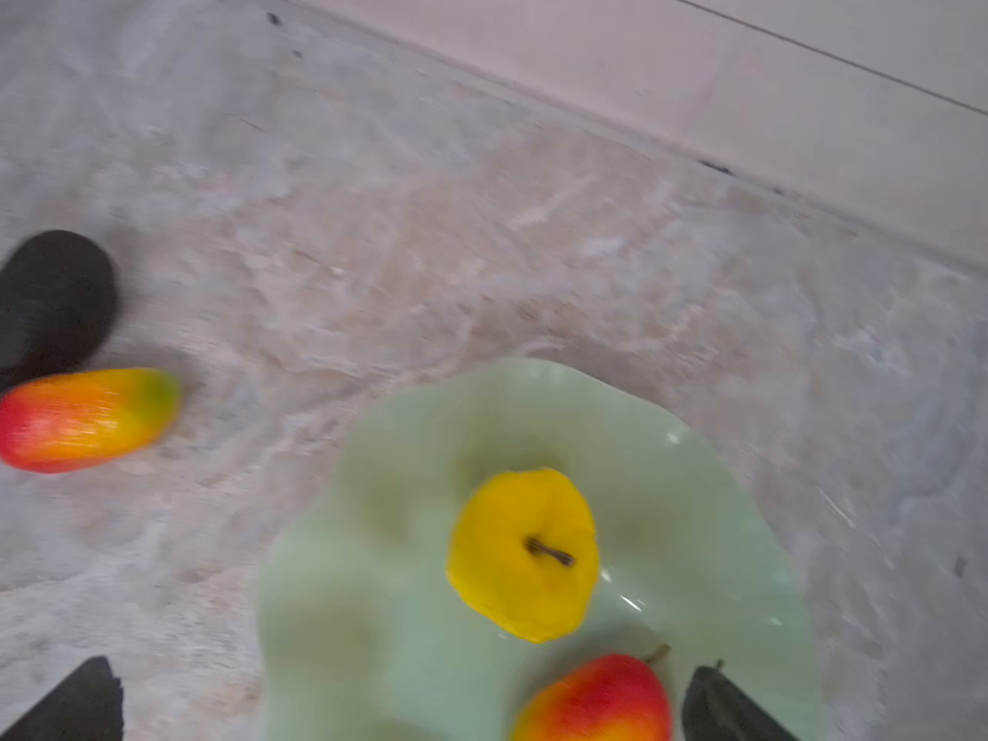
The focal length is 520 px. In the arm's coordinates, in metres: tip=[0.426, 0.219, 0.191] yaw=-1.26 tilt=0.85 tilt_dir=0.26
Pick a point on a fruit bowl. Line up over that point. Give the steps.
Fruit bowl: pixel (400, 682)
Spot straight below the gripper: (395, 642)
Error right in the picture ~ 0.003 m
Error up in the picture ~ -0.017 m
Picture right, in the arm's axes = (cos(yaw), sin(yaw)) = (cos(-1.26), sin(-1.26)) = (0.306, -0.952)
Picture up, in the arm's axes = (-sin(yaw), cos(yaw)) = (0.952, 0.306)
Move = error right * picture right + error up * picture up = 0.003 * (0.306, -0.952) + (-0.017) * (0.952, 0.306) = (-0.015, -0.008) m
New position = tip + move = (0.426, 0.219) + (-0.015, -0.008) = (0.411, 0.211) m
Length of the move = sqrt((-0.015)**2 + (-0.008)**2) = 0.017 m
Lined up already (within 0.02 m)? 0.017 < 0.02, so yes
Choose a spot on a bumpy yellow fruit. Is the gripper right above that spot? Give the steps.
Bumpy yellow fruit: pixel (523, 547)
Spot straight below the gripper: (395, 642)
Error right in the picture ~ 0.051 m
Error up in the picture ~ 0.035 m
Picture right, in the arm's axes = (cos(yaw), sin(yaw)) = (cos(-1.26), sin(-1.26)) = (0.306, -0.952)
Picture up, in the arm's axes = (-sin(yaw), cos(yaw)) = (0.952, 0.306)
Move = error right * picture right + error up * picture up = 0.051 * (0.306, -0.952) + 0.035 * (0.952, 0.306) = (0.049, -0.038) m
New position = tip + move = (0.426, 0.219) + (0.049, -0.038) = (0.475, 0.181) m
Length of the move = sqrt(0.049**2 + (-0.038)**2) = 0.062 m
Lined up (within 0.02 m)? 0.062 >= 0.02, so no
